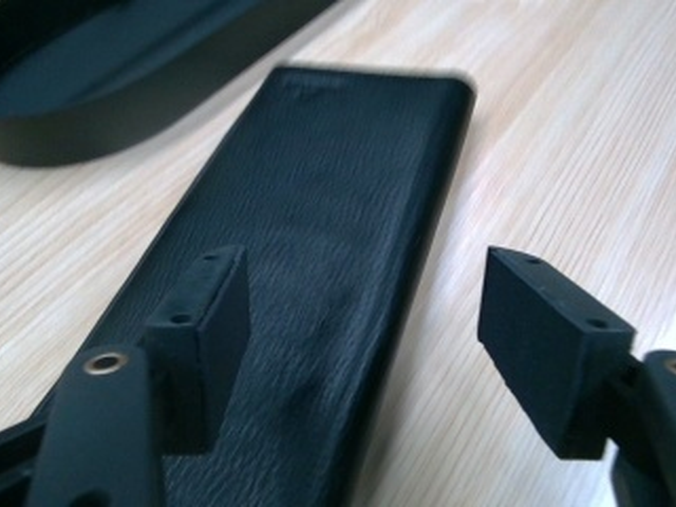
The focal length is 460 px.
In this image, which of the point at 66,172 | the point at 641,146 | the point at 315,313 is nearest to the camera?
the point at 315,313

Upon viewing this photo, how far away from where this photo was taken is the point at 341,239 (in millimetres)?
148

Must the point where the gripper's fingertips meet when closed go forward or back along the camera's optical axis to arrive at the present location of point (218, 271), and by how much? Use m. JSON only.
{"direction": "back", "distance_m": 0.028}

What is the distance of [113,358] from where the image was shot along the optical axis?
2.64 inches

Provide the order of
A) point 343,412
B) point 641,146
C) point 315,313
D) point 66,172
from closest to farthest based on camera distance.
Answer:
point 343,412, point 315,313, point 641,146, point 66,172

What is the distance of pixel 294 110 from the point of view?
0.638ft

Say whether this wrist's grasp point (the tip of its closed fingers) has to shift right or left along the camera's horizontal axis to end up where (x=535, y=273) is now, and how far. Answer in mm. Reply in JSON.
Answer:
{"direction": "right", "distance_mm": 31}

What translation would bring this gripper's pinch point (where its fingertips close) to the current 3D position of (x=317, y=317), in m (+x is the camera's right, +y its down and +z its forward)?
(-0.012, 0.011, 0.013)

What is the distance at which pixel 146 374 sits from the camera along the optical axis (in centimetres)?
6.2

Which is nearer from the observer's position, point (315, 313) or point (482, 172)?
point (315, 313)

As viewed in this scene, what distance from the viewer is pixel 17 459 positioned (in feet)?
0.194

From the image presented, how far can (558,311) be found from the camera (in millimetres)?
74

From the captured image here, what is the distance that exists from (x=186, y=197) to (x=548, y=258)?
13.4 cm

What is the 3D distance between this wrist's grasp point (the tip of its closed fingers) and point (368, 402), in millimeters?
34

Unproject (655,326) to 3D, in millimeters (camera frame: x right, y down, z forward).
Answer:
(96, 22, 141)

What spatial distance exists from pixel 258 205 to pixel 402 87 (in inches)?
3.20

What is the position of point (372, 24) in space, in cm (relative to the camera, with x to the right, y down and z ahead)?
(2.0, -13.2, 26.3)

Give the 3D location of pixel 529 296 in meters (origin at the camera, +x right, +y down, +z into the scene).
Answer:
(0.034, 0.008, 0.082)

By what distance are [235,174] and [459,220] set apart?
0.087m

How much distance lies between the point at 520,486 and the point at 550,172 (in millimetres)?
117

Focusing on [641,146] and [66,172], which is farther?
[66,172]

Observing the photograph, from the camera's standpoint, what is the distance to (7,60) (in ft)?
0.888

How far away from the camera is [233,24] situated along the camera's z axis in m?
0.226

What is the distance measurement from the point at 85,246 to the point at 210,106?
0.310 feet

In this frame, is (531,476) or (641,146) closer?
(531,476)

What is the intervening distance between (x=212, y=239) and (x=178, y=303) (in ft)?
0.292

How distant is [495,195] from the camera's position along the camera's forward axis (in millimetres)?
177
